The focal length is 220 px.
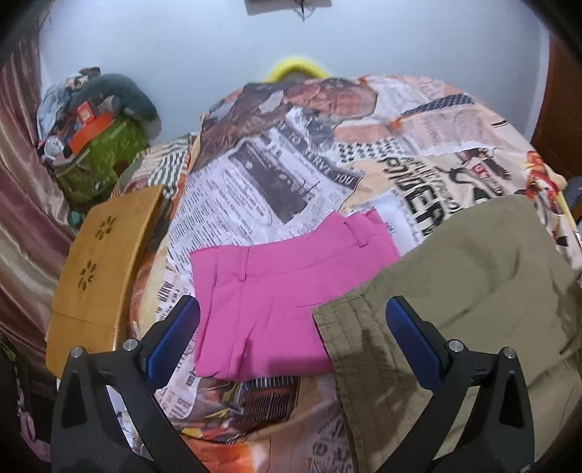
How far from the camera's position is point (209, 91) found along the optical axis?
40.13 inches

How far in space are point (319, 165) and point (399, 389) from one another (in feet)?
1.152

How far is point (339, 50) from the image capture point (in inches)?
34.33

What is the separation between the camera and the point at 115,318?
275 mm

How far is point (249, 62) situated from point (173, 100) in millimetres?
505

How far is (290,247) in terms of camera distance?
0.296 m

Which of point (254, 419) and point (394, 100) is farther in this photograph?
point (394, 100)

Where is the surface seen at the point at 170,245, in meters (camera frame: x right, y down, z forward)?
(-0.190, 0.017, 0.314)

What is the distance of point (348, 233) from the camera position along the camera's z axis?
0.862ft

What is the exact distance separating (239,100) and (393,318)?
522 millimetres

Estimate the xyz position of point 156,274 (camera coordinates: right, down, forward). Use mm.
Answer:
(-206, 62, 290)

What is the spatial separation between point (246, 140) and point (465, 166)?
40.7 centimetres

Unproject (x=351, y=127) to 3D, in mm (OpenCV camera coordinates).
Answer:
(112, -201, 380)

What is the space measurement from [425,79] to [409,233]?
0.437 meters

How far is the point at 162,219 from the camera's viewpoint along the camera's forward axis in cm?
46.8

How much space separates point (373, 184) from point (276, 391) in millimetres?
295

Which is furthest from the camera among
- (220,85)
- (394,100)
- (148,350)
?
(220,85)

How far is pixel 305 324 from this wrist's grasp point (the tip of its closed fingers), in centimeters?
10.7

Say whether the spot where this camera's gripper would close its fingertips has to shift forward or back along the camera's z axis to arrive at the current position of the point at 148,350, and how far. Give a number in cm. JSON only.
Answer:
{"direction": "back", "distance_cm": 6.9}

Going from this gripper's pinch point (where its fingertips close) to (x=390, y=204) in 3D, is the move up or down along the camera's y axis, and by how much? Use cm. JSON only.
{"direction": "up", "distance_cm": 7.3}

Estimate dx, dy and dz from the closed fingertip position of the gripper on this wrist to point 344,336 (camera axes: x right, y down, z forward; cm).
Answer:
(4.6, 5.4, 4.5)

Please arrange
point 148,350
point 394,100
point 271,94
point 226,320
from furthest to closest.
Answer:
1. point 271,94
2. point 394,100
3. point 226,320
4. point 148,350

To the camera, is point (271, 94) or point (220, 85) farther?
point (220, 85)

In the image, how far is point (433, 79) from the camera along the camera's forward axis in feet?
1.189

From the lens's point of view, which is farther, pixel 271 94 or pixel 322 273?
pixel 271 94

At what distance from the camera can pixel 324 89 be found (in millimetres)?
432

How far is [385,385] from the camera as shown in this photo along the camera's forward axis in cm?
13.5
